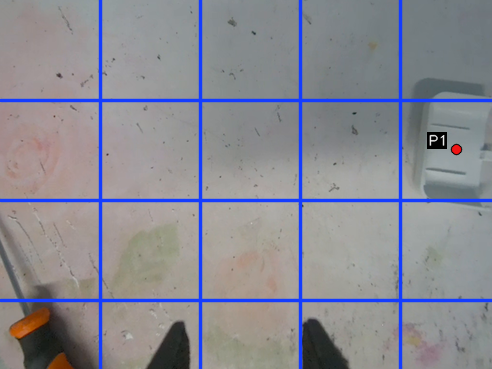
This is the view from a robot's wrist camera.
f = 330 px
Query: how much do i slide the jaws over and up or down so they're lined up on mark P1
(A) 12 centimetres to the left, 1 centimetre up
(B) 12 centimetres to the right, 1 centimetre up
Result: B
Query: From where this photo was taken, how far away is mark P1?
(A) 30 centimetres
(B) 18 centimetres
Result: B
